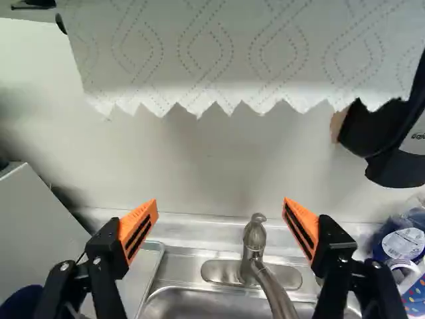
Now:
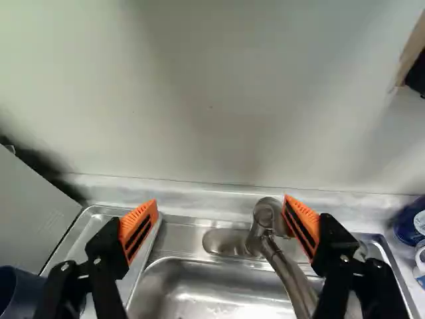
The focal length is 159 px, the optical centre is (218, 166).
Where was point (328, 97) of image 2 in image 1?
[287, 150]
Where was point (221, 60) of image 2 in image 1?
[215, 129]
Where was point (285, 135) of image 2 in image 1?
[264, 176]
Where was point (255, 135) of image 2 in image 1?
[241, 176]
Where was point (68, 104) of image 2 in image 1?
[102, 153]
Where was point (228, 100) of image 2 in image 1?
[220, 152]
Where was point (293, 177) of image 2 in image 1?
[275, 208]
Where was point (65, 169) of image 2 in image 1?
[82, 204]
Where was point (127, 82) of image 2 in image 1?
[151, 141]
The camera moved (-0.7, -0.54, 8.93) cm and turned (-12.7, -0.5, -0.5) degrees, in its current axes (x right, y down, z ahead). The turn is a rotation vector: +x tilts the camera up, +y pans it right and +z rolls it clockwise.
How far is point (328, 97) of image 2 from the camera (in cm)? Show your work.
Match in image 1: (287, 150)
Lens distortion: small
Corrected for the turn = (287, 150) rotated by (12.7, 0.5, 0.5) degrees = (292, 113)
Disparity in x = 292 − 328 = -36 px
Pixels from centre = 292 − 218 = 74 px
Depth = (focal length × move right − pixels from centre × move ahead) ÷ disparity = (159 × (-0.7) − 74 × 8.93) ÷ (-36) = (-111.3 − 660.82) ÷ (-36) = -772.12 ÷ (-36) = 21.4 cm
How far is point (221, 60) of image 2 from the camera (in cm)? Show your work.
Match in image 1: (215, 129)
Lens distortion: small
Corrected for the turn = (215, 129) rotated by (12.7, 0.5, 0.5) degrees = (217, 89)
Disparity in y = 89 − 60 = 29 px
Pixels from centre = 89 − 166 = -77 px
Depth = (focal length × move down − pixels from centre × move ahead) ÷ disparity = (159 × (-0.54) − (-77) × 8.93) ÷ 29 = (-85.86 − (-687.61)) ÷ 29 = 601.75 ÷ 29 = 20.8 cm
